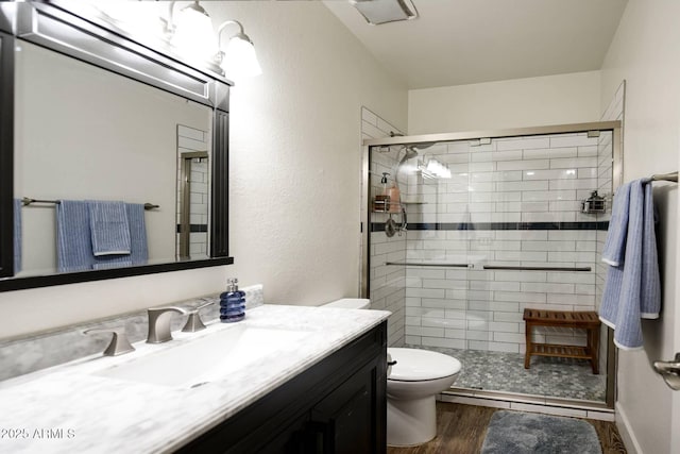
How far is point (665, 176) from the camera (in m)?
1.72
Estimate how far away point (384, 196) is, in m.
3.37
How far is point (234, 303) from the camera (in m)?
1.66
